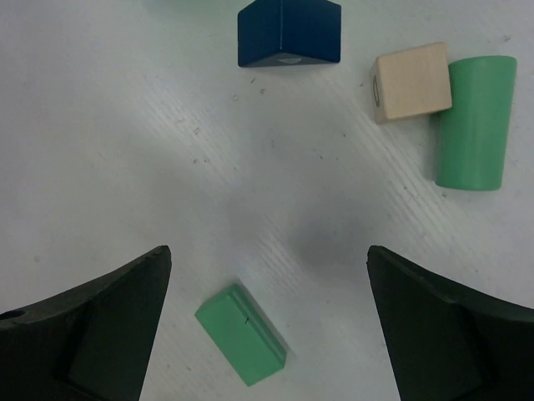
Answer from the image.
(1) With left and right reversed by mistake, which of the green cylinder at [471, 121] or the dark blue roof-shaped block at [289, 32] would be picked as 'the one on the right'?
Solution: the dark blue roof-shaped block
(2) With respect to the beige cube at [410, 81], does a leftward slide of the gripper in the camera image move it away from it or toward it?
Solution: away from it
(3) Were the green cylinder at [471, 121] and the dark blue roof-shaped block at [289, 32] swapped, would the camera then see the green cylinder at [471, 121] to the left or right of the dark blue roof-shaped block at [289, 32]?
Solution: left
